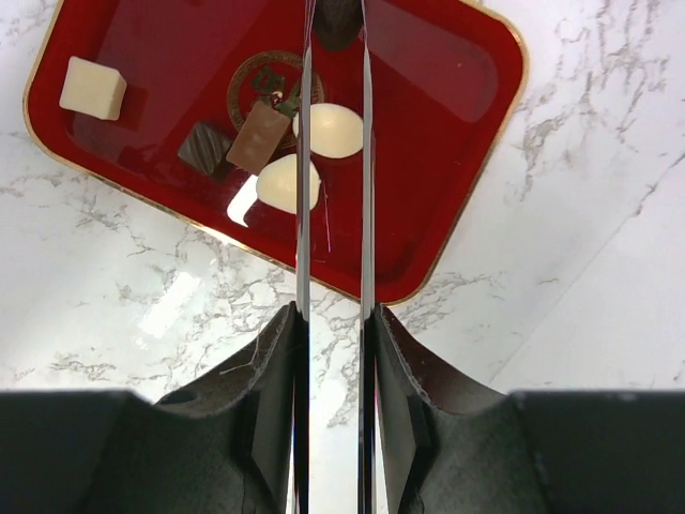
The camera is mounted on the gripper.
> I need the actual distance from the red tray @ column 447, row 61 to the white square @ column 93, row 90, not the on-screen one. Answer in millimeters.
195 millimetres
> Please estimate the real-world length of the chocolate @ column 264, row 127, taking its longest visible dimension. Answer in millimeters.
35 millimetres
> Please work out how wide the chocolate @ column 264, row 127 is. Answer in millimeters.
21 millimetres
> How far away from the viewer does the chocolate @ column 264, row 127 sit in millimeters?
223 millimetres
